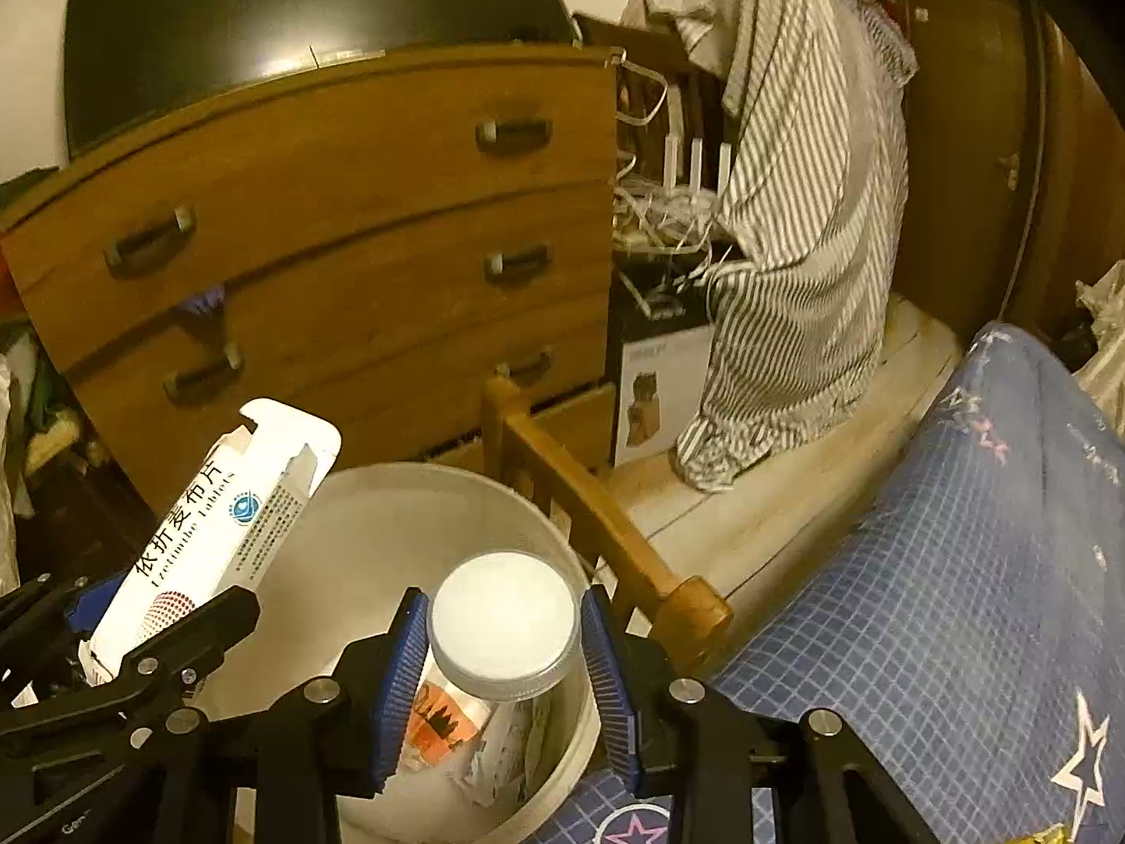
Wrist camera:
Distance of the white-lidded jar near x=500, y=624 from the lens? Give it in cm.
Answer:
It's roughly 11.6cm from the lens.
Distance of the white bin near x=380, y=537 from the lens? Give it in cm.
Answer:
It's roughly 34.5cm from the lens.
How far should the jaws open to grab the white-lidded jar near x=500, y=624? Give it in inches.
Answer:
It measures about 1.4in.
